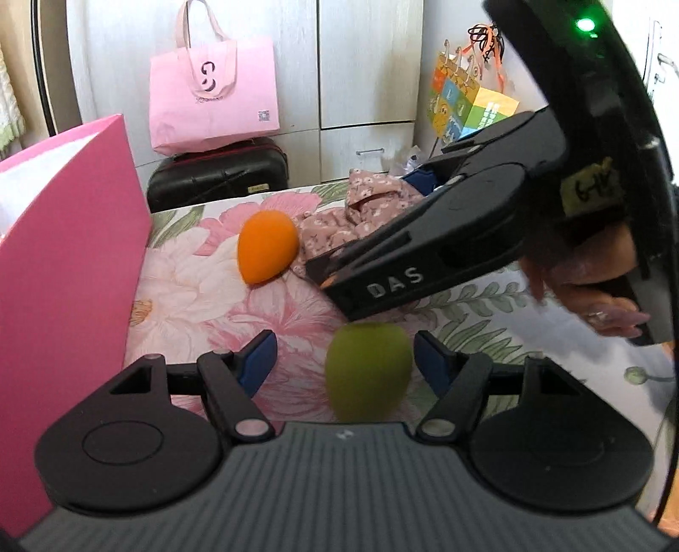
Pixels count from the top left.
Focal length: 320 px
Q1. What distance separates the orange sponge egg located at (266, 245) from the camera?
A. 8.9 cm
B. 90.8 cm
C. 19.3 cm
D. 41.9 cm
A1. C.

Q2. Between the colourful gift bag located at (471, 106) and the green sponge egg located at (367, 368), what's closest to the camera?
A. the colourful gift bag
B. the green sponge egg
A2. B.

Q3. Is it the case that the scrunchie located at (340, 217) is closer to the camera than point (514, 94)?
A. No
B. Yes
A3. B.

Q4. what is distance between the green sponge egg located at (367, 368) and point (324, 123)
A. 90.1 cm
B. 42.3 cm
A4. A.

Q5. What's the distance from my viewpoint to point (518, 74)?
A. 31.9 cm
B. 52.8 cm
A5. B.

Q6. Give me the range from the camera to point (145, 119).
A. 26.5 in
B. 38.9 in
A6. A.

